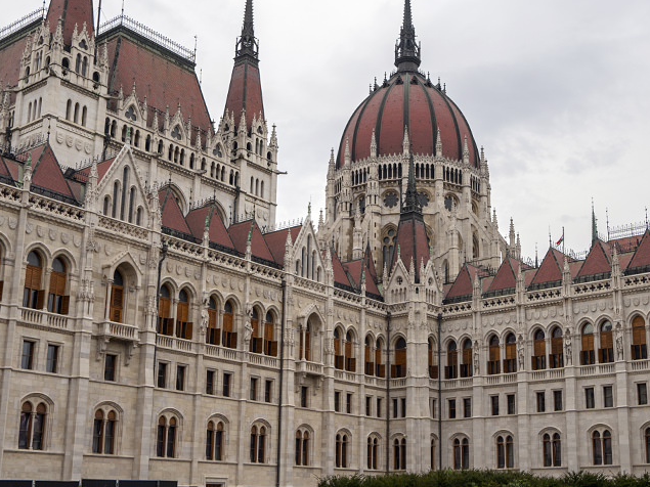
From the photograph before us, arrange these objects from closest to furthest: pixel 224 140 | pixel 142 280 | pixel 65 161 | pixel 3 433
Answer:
pixel 3 433, pixel 142 280, pixel 65 161, pixel 224 140

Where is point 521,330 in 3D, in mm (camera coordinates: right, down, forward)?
(13020, 5810, 58445)

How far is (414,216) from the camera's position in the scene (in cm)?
7013

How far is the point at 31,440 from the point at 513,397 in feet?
101

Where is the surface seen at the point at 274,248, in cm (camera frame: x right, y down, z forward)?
(-315, 29, 5768)

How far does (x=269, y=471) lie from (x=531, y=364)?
1871 cm

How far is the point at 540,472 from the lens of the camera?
55.6m

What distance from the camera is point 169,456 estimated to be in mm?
46742

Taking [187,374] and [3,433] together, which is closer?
[3,433]

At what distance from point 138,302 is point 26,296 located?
5.77m

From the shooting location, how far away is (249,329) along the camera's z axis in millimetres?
52026

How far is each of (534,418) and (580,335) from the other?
20.4 ft

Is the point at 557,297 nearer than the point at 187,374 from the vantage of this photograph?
No

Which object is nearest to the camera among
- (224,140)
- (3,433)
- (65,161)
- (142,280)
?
(3,433)

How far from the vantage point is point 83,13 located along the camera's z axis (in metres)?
59.7

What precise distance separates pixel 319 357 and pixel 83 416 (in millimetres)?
18078

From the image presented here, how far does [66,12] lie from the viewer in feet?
193

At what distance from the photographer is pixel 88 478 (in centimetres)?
4266

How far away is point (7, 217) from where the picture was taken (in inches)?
1664

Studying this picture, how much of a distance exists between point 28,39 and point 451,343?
34664mm

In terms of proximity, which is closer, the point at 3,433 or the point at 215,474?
the point at 3,433

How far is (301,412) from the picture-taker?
54.8 meters

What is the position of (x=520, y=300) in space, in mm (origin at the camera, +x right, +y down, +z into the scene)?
(13075, 3810, 58984)
